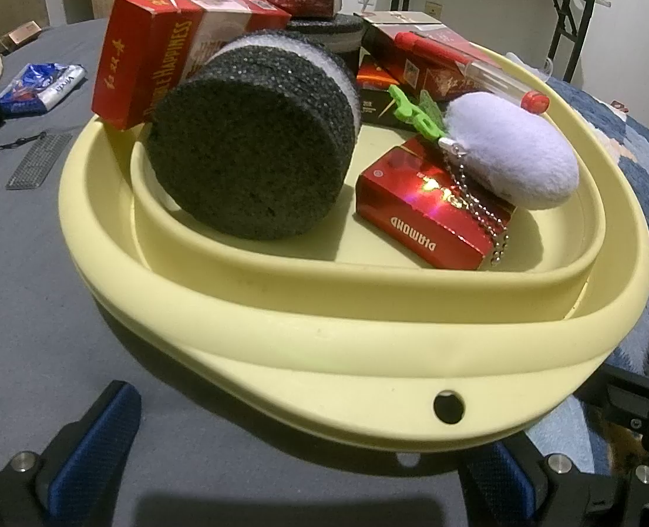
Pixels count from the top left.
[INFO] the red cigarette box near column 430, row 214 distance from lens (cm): 11.9
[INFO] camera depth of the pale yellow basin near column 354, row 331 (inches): 2.9
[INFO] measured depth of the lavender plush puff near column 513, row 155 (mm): 105
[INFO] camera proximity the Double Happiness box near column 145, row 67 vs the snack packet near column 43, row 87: Double Happiness box
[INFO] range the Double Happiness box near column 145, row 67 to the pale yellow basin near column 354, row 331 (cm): 11.3
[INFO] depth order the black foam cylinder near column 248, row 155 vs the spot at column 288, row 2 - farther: spot at column 288, row 2
